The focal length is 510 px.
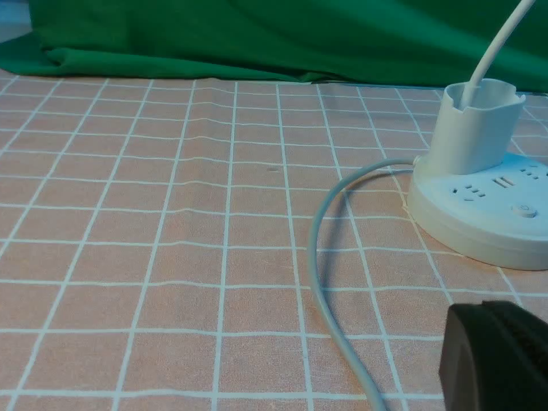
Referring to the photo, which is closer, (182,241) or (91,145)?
(182,241)

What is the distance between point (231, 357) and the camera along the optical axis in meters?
0.279

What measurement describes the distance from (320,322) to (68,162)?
261 millimetres

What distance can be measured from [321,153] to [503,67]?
28.8cm

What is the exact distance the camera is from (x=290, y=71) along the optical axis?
0.616 meters

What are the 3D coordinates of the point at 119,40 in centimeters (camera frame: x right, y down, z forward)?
(-17.6, -18.8, 59.7)

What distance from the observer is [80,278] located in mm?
323

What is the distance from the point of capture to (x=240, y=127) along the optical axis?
0.507 meters

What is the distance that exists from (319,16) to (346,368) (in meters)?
0.431

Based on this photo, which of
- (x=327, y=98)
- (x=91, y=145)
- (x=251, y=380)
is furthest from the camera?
(x=327, y=98)

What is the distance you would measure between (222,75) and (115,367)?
412 mm

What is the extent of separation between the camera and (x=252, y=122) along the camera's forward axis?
51.8 cm

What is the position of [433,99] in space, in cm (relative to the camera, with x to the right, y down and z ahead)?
(18.5, -12.3, 59.5)

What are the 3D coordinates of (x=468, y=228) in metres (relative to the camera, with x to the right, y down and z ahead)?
(0.135, 0.016, 0.353)

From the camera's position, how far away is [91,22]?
23.21 inches

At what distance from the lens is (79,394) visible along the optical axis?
0.842 feet

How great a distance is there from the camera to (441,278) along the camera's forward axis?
0.340 meters

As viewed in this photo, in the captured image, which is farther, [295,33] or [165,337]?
[295,33]

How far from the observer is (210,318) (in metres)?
0.301

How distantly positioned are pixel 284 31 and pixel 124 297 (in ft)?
1.291

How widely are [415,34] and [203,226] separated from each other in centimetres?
37.2

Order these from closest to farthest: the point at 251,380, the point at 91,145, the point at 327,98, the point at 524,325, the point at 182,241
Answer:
the point at 524,325 < the point at 251,380 < the point at 182,241 < the point at 91,145 < the point at 327,98
